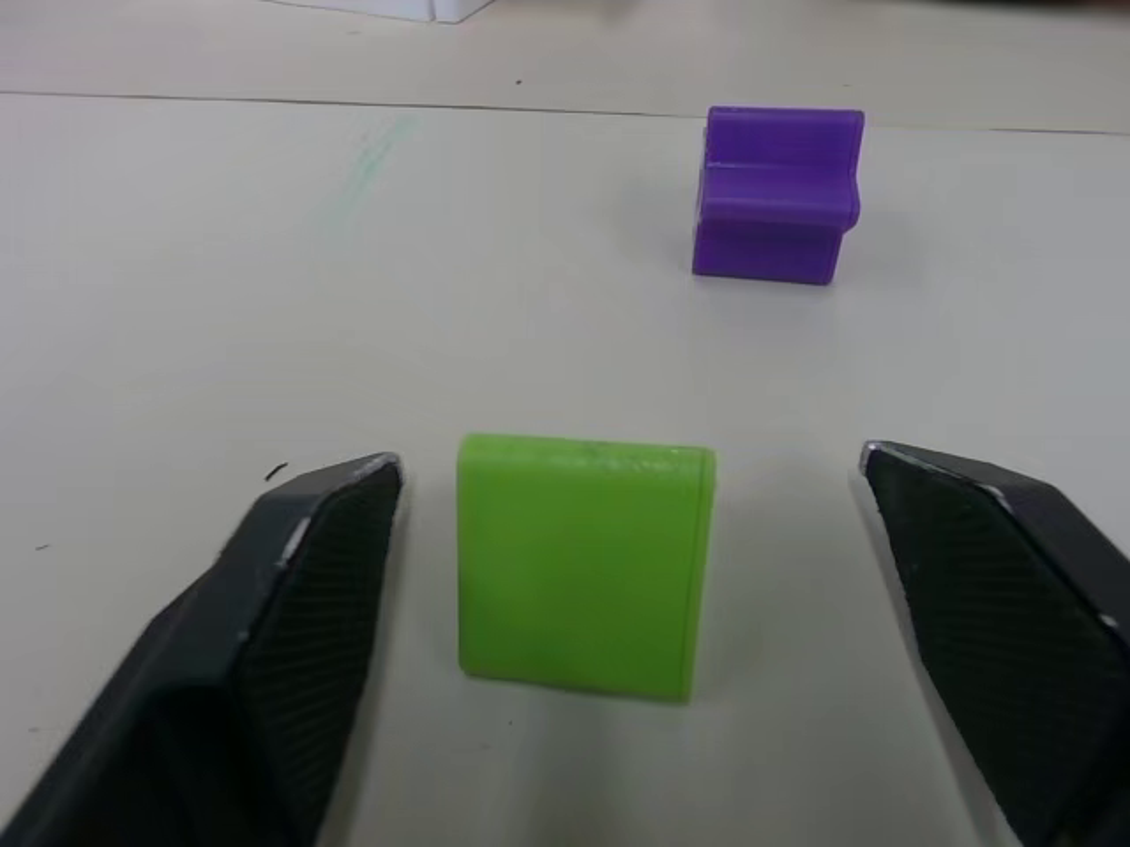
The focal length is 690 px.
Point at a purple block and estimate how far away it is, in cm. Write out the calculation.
Pixel: (779, 194)
Opposite edges: (772, 279), (787, 109)
Size in the image = √((787 − 772)² + (279 − 109)²) = 171 px
Physical size ≈ 3.4 cm
Distance = focal length × physical size ÷ size in the image = 690 × 3.4 ÷ 171 = 13.7 cm
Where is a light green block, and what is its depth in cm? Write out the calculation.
Pixel: (583, 565)
Opposite edges: (459, 554), (703, 576)
Size in the image = √((703 − 459)² + (576 − 554)²) = 245 px
Physical size ≈ 2.9 cm
Distance = focal length × physical size ÷ size in the image = 690 × 2.9 ÷ 245 = 8.2 cm
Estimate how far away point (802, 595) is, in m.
0.09
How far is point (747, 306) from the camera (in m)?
0.14
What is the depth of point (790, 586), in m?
0.10
